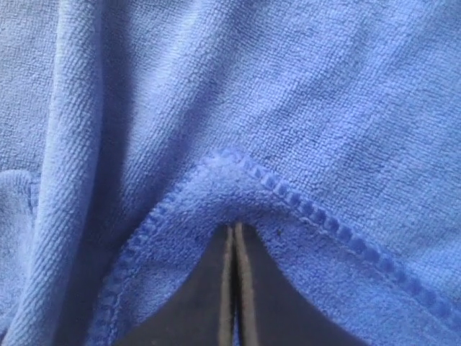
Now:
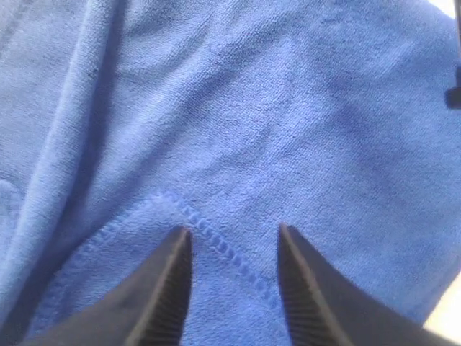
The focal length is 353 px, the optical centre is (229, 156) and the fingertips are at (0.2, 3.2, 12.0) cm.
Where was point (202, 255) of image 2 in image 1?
[291, 231]
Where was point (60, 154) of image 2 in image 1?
[71, 122]
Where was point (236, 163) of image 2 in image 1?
[321, 93]
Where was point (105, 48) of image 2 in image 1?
out of view
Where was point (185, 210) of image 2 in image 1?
[255, 172]
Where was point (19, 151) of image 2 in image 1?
[30, 130]
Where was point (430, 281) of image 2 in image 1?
out of view
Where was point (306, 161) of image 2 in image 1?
[435, 68]
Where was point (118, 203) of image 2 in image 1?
[166, 176]
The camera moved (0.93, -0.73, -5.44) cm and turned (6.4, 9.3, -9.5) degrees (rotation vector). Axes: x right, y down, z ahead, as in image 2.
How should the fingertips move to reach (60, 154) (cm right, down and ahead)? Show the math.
Match in image 1: (71, 122)
Lens distortion: small
Corrected for the turn = (71, 122) rotated by (-6.4, -9.3, 9.5) degrees = (4, 127)
Parallax in x = 4 - 60 = -56 px
Pixels from centre = 4 - 229 = -225 px
Depth = (focal length * move right - pixels from centre * move ahead) / parallax = (353 * 0.93 - (-225) * (-5.44)) / (-56) = (328.29 - 1224) / (-56) = -895.71 / (-56) = 16.0 cm
Right of the camera = (x - centre x) * depth / focal length = (60 - 229) * 16.0 / 353 = -7.7 cm
Down from the camera = (y - centre y) * depth / focal length = (154 - 156) * 16.0 / 353 = -0.1 cm
Offset = (right, down, depth) - fingertips = (-7.7, -0.1, 16.0) - (0.2, 3.2, 12.0) = (-7.9, -3.3, 4.0) cm
Between the fingers? no
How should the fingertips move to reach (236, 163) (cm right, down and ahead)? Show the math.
Match in image 1: (321, 93)
Lens distortion: small
Corrected for the turn = (321, 93) rotated by (-6.4, -9.3, 9.5) degrees = (267, 145)
Parallax in x = 267 - 236 = 31 px
Pixels from centre = 267 - 229 = 38 px
Depth = (focal length * move right - pixels from centre * move ahead) / parallax = (353 * 0.93 - 38 * (-5.44)) / 31 = (328.29 - (-206.72)) / 31 = 535.01 / 31 = 17.3 cm
Right of the camera = (x - centre x) * depth / focal length = (236 - 229) * 17.3 / 353 = 0.3 cm
Down from the camera = (y - centre y) * depth / focal length = (163 - 156) * 17.3 / 353 = 0.3 cm
Offset = (right, down, depth) - fingertips = (0.3, 0.3, 17.3) - (0.2, 3.2, 12.0) = (0.1, -2.9, 5.3) cm
Between the fingers? no
